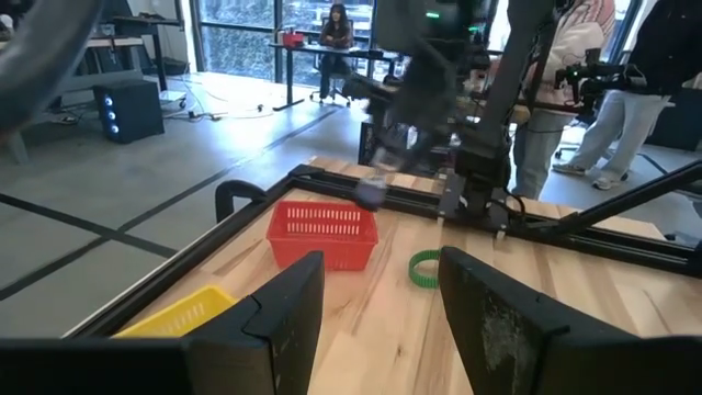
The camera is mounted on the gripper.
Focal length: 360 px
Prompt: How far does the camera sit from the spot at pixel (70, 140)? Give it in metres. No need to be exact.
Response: 3.23 metres

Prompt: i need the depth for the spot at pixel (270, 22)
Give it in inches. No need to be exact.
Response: 188 inches

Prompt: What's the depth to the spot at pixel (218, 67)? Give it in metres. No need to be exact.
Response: 5.30 metres

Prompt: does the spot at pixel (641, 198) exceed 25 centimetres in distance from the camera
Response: yes

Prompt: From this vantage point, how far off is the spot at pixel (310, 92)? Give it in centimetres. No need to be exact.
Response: 514 centimetres

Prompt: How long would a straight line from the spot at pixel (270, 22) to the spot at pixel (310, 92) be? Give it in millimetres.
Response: 1053 millimetres

